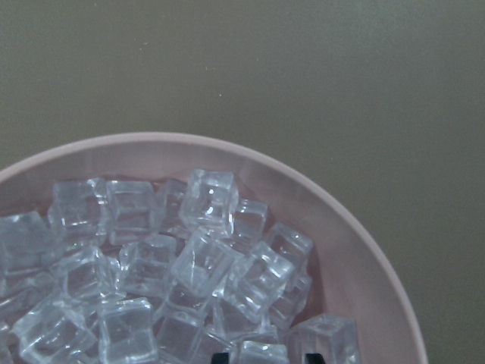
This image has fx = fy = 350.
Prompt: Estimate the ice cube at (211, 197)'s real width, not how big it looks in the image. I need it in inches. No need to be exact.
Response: 1 inch

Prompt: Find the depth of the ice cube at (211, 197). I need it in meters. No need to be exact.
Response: 0.16 meters

